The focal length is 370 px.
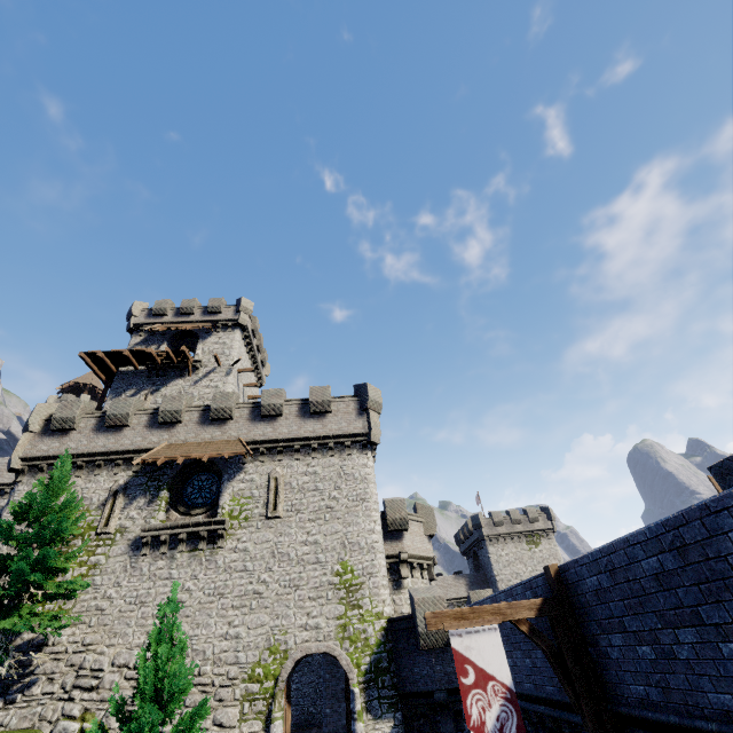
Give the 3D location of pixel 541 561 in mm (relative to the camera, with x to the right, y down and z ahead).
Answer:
(22860, 25558, 47969)

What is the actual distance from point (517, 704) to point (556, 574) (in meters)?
2.79

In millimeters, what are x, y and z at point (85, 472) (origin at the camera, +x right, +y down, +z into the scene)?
(-15739, 5930, 20516)

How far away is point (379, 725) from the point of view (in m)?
14.6

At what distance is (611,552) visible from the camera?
23.2ft

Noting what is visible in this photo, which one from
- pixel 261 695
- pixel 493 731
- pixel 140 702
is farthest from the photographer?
pixel 261 695

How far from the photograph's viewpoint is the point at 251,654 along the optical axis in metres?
15.9

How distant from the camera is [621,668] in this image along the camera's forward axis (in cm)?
698

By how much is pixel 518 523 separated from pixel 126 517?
4749 cm

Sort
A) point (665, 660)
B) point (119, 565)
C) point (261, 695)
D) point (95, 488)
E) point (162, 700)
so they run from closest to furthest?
1. point (665, 660)
2. point (162, 700)
3. point (261, 695)
4. point (119, 565)
5. point (95, 488)

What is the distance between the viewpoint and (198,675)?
50.0 ft

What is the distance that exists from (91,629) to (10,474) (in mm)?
26041

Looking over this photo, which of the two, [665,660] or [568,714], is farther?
[568,714]

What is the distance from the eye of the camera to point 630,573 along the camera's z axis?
6.62 metres

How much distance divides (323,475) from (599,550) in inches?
610

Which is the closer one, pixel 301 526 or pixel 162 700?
pixel 162 700

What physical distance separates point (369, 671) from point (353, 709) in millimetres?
1349

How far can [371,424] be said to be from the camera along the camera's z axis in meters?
22.4

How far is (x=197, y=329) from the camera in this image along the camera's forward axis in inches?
1375

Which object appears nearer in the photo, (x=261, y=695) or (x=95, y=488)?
(x=261, y=695)

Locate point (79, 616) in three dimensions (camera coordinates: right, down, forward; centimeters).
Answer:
(-1160, 1012, 1482)

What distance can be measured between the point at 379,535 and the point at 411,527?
578 cm

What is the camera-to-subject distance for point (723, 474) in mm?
9016
